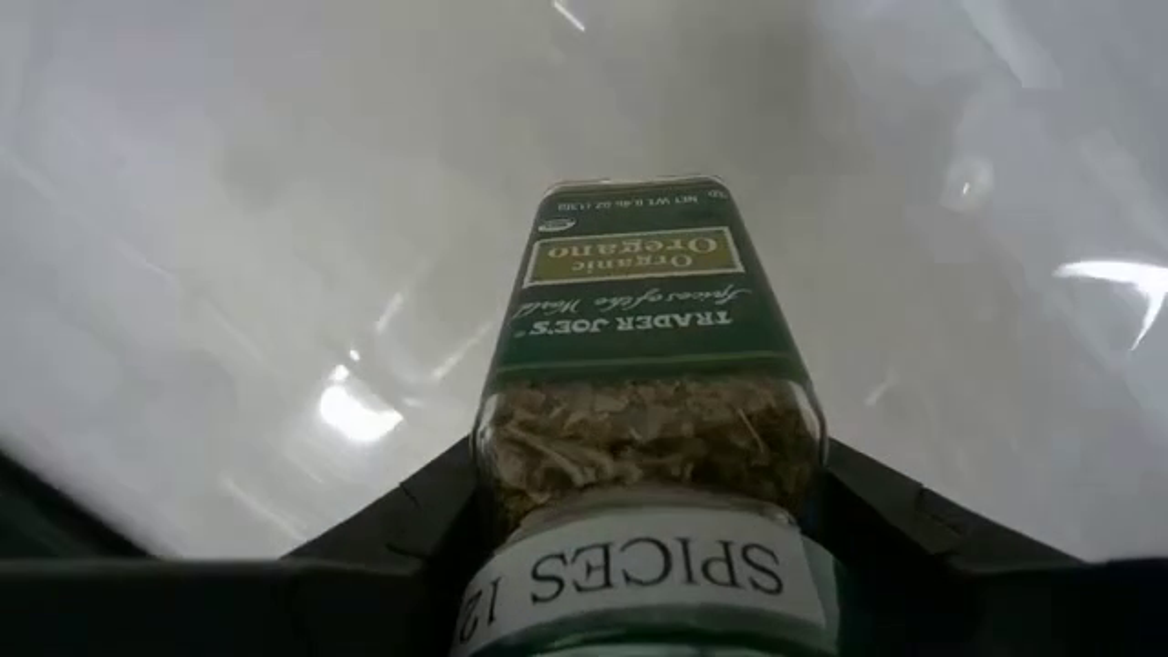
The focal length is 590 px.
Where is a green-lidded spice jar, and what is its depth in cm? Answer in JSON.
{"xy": [650, 444], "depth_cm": 6.5}
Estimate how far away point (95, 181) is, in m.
0.225
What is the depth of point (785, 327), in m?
0.079
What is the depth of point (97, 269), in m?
0.245
